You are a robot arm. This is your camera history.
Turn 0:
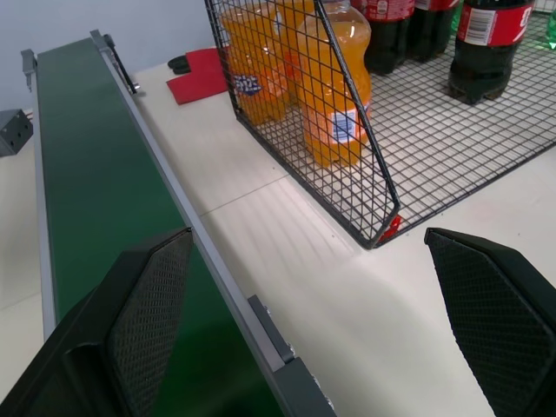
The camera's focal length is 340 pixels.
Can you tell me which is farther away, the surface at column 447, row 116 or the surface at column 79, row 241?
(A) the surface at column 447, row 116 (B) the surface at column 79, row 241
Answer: A
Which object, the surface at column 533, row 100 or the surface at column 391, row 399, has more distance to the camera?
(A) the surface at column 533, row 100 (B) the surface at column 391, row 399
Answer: A
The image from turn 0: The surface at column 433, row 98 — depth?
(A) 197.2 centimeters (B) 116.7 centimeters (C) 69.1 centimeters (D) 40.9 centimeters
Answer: D
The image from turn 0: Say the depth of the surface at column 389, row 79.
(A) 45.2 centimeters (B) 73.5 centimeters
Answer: A
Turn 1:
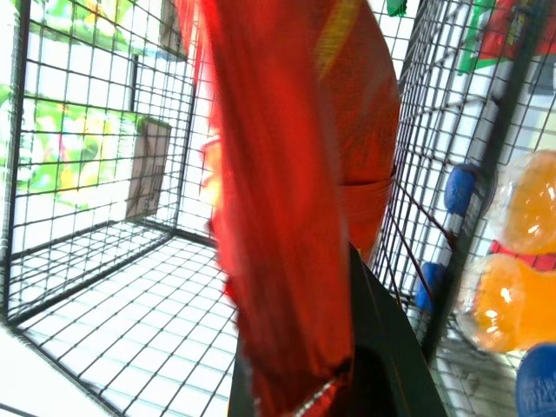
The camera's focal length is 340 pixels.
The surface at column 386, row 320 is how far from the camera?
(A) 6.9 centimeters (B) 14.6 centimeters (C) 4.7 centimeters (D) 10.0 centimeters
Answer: A
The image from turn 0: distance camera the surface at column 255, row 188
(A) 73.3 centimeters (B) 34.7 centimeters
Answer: B
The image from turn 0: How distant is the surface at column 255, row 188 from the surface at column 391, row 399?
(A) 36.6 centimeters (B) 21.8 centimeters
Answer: B
